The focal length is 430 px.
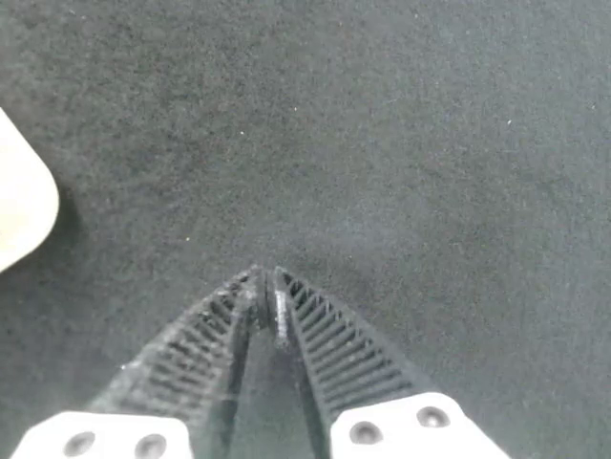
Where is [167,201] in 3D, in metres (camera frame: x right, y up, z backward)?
(-0.046, 0.007, -0.150)

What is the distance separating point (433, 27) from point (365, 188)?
0.08 m

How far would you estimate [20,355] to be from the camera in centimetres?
13.3

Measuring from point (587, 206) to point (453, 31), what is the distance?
95mm

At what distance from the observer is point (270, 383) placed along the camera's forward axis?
147mm

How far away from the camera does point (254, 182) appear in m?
0.16

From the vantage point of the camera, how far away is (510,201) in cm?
18.0

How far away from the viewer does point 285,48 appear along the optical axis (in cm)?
17.0

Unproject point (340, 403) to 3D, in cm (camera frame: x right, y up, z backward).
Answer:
(0.8, -3.5, -8.5)

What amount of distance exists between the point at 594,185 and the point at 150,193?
0.19 m

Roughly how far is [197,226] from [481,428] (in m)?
0.13

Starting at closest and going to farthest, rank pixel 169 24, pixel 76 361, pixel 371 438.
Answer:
pixel 371 438
pixel 76 361
pixel 169 24

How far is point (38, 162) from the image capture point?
14.1 centimetres

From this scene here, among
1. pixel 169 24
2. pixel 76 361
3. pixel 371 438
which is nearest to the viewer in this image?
pixel 371 438

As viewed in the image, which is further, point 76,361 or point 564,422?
point 564,422

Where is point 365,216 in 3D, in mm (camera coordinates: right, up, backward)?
(25, 2, -165)

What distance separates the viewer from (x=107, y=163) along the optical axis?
0.15 meters

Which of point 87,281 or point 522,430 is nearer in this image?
point 87,281

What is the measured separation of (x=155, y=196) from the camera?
150 millimetres

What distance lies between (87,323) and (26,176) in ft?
0.17

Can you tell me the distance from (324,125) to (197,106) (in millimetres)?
48

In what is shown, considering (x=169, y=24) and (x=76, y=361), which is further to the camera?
(x=169, y=24)

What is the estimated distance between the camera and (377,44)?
17.9 cm
